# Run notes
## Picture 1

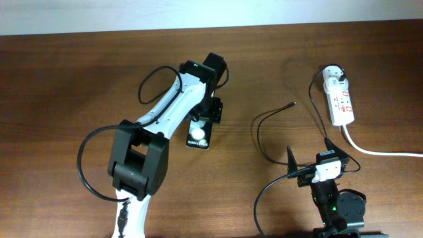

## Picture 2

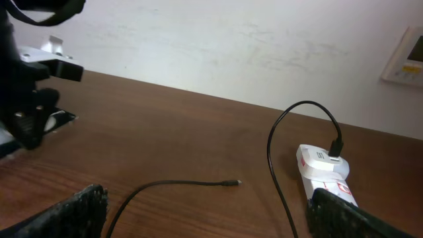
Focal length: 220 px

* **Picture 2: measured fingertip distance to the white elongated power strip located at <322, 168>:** 11.6 inches
